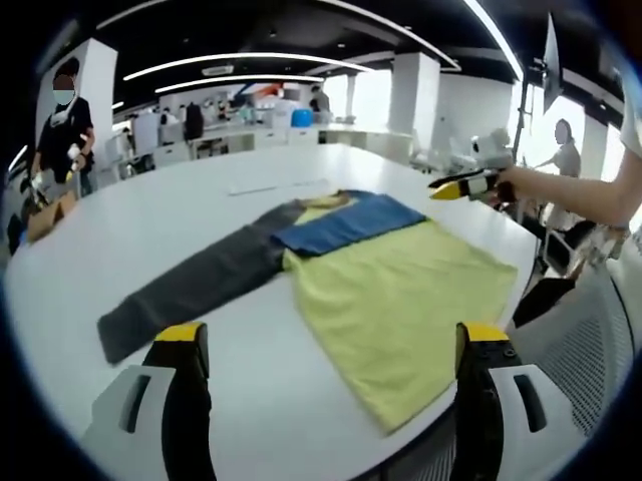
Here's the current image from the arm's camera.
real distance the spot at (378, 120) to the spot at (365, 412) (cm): 581.1
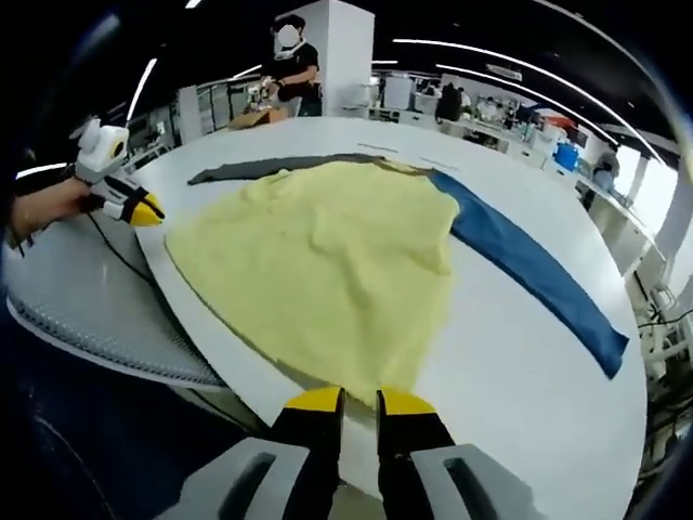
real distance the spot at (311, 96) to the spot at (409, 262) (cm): 184.8
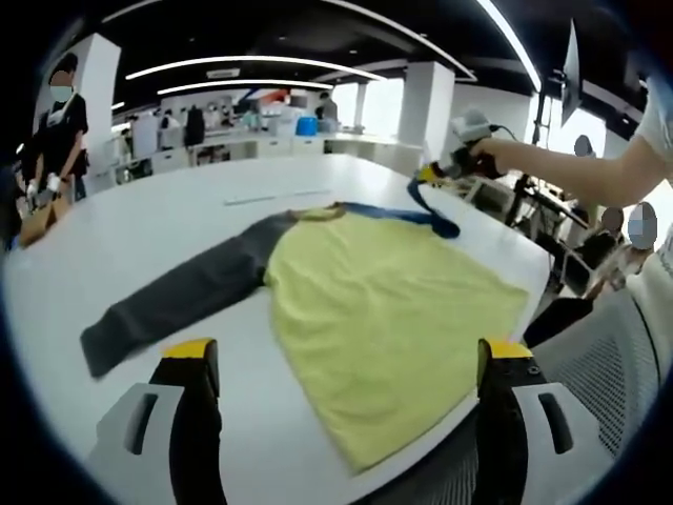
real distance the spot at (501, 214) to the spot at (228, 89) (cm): 663.2
